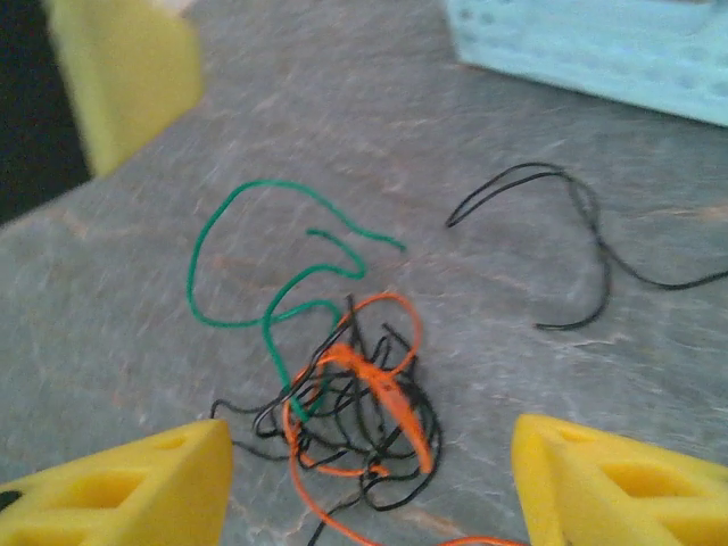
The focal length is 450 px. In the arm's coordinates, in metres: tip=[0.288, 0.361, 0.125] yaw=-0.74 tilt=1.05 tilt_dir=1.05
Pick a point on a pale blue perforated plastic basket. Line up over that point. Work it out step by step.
Pale blue perforated plastic basket: pixel (651, 54)
Going straight down, the gripper lands at: (463, 487)
Error right in the image ≈ 0.111 m
Error up in the image ≈ 0.166 m
Image right, in the arm's axes = (cos(yaw), sin(yaw)) = (cos(-0.74), sin(-0.74)) = (0.738, -0.674)
Image up, in the arm's axes = (-sin(yaw), cos(yaw)) = (0.674, 0.738)
Move = error right × image right + error up × image up = 0.111 × (0.738, -0.674) + 0.166 × (0.674, 0.738) = (0.194, 0.048) m
Goal = tip + move = (0.288, 0.361) + (0.194, 0.048) = (0.482, 0.409) m
Length of the move = √(0.194² + 0.048²) = 0.200 m
Lined up before the move (within 0.02 m)? 0.200 ≥ 0.02, so no
